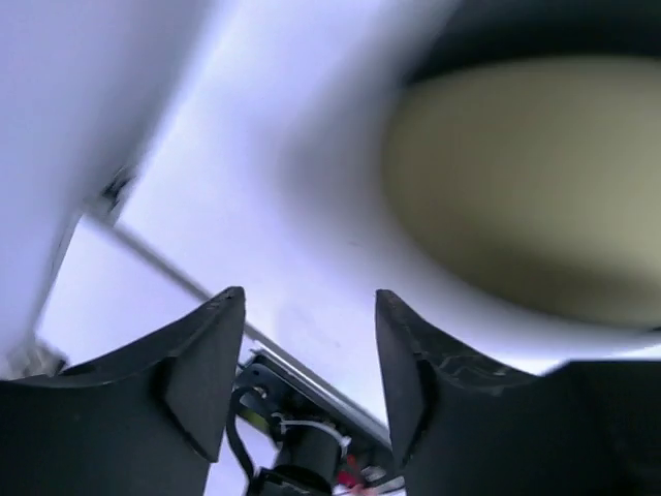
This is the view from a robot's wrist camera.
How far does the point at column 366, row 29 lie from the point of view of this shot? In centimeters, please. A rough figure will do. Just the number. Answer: 24
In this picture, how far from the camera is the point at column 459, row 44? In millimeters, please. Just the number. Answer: 228
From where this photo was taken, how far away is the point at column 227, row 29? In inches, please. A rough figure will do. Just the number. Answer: 10
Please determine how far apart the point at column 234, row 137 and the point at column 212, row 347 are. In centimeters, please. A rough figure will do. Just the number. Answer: 21
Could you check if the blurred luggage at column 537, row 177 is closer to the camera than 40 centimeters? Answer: yes
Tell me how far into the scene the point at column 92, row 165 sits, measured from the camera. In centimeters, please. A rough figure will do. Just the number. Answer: 33
